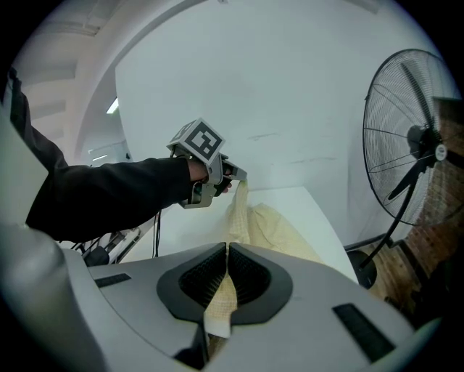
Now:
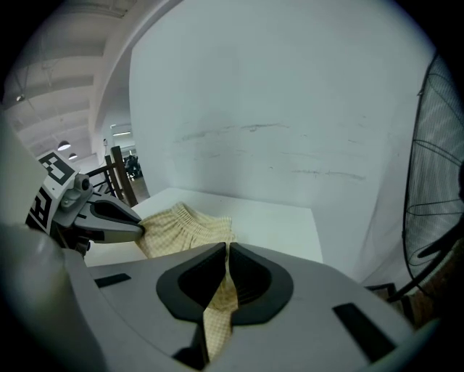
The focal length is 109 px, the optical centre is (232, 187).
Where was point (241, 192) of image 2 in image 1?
[252, 186]
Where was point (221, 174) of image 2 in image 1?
hidden
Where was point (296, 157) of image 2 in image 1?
[287, 154]
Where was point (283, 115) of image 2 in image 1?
[274, 128]
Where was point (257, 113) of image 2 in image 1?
[256, 128]
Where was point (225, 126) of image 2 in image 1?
[233, 139]
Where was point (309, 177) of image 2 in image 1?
[297, 165]
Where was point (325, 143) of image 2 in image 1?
[303, 142]
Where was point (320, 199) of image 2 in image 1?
[307, 178]
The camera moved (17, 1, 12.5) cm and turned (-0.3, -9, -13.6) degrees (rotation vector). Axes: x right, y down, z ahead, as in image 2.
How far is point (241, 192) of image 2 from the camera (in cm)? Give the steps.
Same point in image 1: (252, 186)
Lens distortion: small
Without the rotation = (252, 186) rotated by (0.3, 9, 13.6) degrees = (270, 192)
Parallax in x = 270 - 241 = 29 px
Pixels from centre = 270 - 232 = 38 px
Depth = (focal length × move right - pixels from centre × move ahead) / parallax = (109 × 17 - 38 × 12.5) / 29 = (1853 - 475) / 29 = 1378 / 29 = 47.5 cm
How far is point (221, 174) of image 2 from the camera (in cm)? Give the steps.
Same point in image 1: hidden, so can't triangulate
Estimated depth ≈ 48.4 cm
